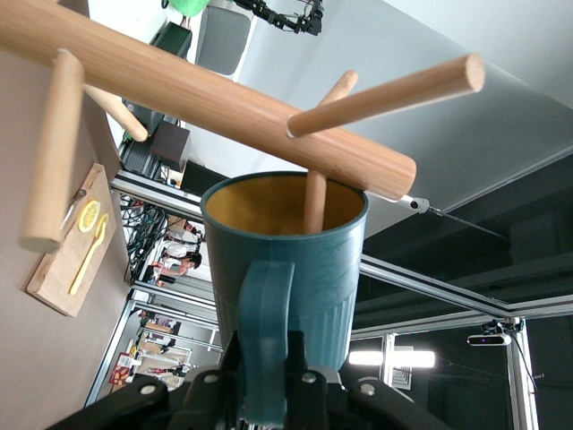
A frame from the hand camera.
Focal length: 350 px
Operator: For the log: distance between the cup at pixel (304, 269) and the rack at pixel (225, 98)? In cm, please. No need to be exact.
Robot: 8 centimeters
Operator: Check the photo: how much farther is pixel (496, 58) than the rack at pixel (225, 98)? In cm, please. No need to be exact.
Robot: 200 centimeters
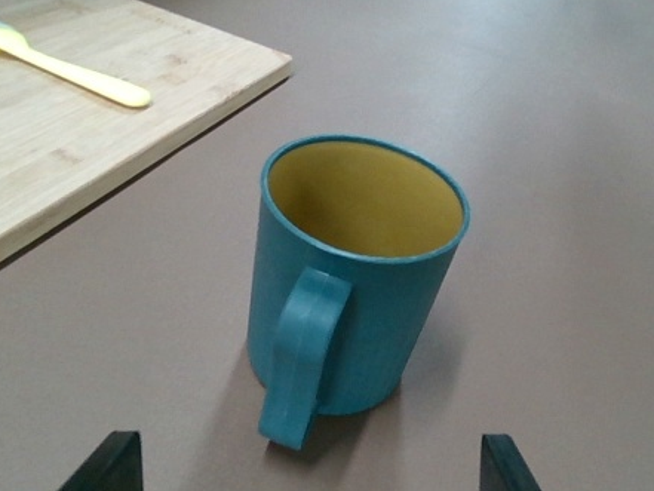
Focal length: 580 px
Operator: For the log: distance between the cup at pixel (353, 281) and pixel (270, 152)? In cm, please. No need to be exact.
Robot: 23 centimeters
